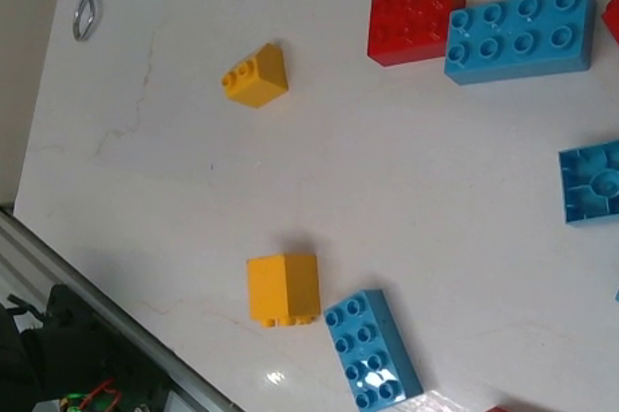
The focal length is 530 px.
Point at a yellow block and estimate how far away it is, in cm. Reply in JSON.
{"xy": [256, 82], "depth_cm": 33.6}
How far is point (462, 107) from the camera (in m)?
0.28
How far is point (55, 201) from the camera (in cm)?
55.0
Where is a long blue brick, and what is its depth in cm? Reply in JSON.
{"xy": [537, 34], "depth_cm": 23.7}
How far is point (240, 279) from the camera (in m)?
0.38
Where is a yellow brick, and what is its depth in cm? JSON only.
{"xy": [283, 280], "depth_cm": 31.2}
